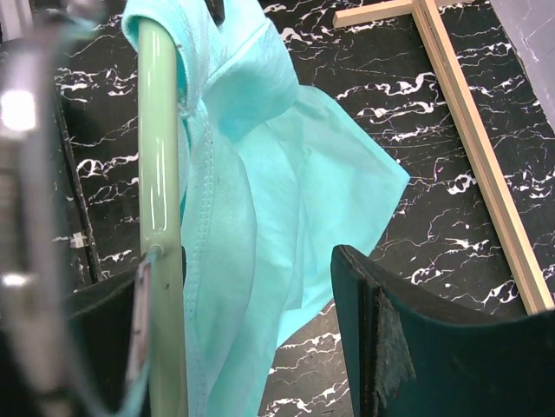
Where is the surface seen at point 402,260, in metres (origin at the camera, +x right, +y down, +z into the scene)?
(0.174, 0.068, 0.476)

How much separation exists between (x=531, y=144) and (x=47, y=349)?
642mm

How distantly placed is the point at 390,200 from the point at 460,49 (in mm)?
284

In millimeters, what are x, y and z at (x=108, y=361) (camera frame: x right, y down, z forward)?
(-39, 35, 78)

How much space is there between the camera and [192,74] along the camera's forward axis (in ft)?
0.408

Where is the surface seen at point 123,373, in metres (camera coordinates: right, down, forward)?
(-0.040, 0.041, 0.087)

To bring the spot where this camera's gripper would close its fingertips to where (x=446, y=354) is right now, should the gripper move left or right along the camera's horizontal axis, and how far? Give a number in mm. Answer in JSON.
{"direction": "right", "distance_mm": 37}

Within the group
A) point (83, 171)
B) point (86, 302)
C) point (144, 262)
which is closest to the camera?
point (86, 302)

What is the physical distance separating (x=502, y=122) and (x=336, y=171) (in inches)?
11.12

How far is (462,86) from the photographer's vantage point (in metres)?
0.482

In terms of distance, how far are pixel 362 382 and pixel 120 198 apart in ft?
1.465

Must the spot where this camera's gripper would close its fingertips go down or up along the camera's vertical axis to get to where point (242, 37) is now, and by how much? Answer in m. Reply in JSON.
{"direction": "up", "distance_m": 0.099}

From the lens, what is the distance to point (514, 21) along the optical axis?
1.802 feet

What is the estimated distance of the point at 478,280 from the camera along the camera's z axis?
1.561 ft

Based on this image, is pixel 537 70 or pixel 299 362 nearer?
pixel 299 362

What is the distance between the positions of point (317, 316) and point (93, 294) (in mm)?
399

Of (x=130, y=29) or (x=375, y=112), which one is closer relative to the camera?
(x=130, y=29)

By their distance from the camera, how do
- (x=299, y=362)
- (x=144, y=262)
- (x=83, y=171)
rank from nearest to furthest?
(x=144, y=262)
(x=299, y=362)
(x=83, y=171)

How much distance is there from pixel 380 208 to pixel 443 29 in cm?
28.0

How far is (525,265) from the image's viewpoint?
0.449 meters

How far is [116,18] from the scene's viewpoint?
523 mm

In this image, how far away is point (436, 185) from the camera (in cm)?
49.8

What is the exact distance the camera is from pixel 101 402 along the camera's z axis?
76 mm

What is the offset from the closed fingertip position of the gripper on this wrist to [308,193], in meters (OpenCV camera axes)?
(0.049, -0.042, 0.318)

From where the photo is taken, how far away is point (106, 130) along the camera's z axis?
0.490 metres

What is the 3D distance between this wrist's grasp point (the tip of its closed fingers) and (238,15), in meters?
0.112

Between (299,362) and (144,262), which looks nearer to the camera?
(144,262)
